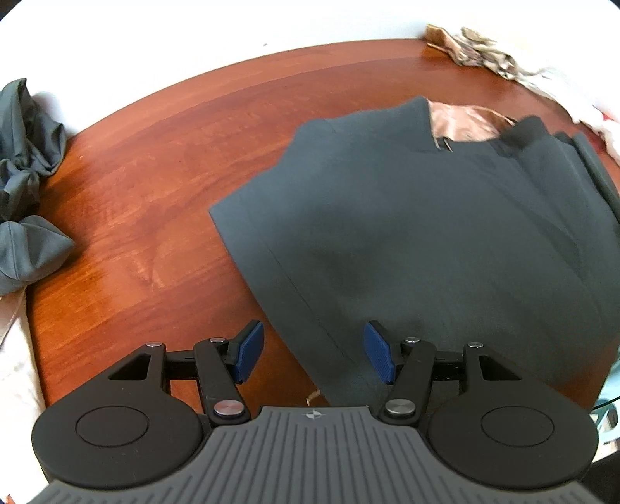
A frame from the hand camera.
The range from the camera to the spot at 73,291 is 20.4 cm.
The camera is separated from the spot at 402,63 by 43.1 cm.
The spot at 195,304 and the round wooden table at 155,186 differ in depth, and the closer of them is the spot at 195,304.
